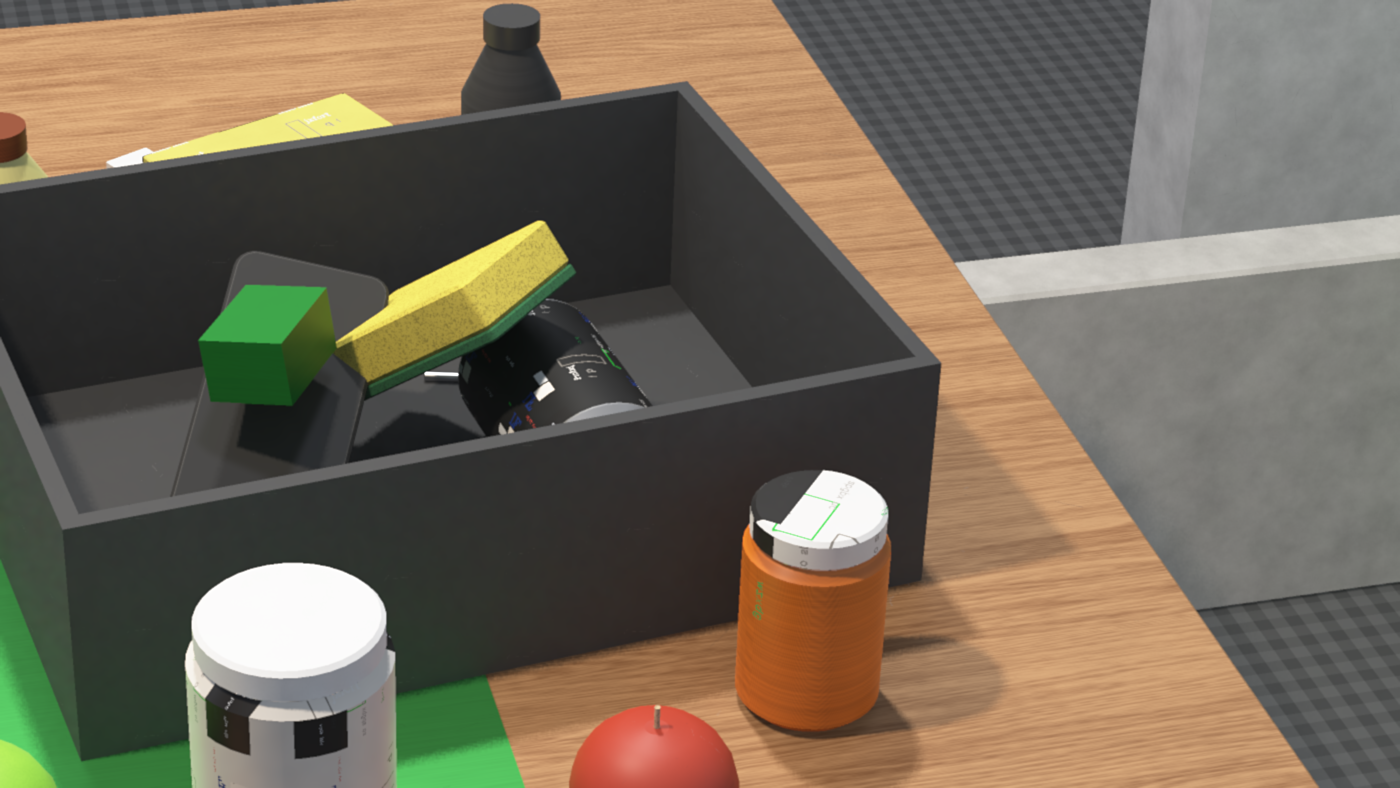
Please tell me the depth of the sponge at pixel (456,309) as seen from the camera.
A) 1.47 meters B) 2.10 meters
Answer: A
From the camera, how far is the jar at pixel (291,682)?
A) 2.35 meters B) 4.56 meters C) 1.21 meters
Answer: C
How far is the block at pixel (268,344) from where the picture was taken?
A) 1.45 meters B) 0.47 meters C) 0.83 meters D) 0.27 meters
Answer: A
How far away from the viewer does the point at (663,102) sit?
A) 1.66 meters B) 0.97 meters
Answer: A
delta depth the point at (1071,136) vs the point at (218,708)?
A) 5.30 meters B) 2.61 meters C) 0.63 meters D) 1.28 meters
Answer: B
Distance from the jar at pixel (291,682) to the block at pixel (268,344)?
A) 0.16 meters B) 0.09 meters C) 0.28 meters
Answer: C
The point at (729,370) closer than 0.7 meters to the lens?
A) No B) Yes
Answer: A
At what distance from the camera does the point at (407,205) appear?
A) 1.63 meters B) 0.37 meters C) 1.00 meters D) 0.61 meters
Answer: A
